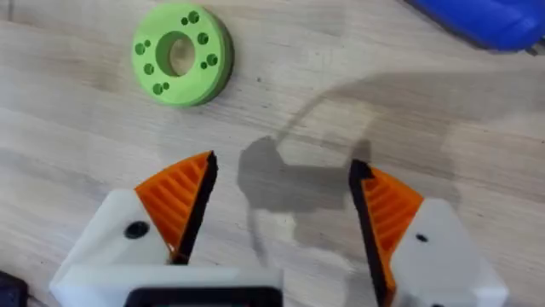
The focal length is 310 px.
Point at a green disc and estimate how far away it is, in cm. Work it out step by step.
Location: (182, 45)
Edges: (132, 55), (232, 55)
Apparent span = 232 - 132 = 100 px
True span ≈ 9.0 cm
Distance = focal length × true span / apparent span = 310 × 9.0 / 100 = 27.9 cm
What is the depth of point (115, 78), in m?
0.304
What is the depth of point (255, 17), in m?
0.265
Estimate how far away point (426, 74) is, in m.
0.240
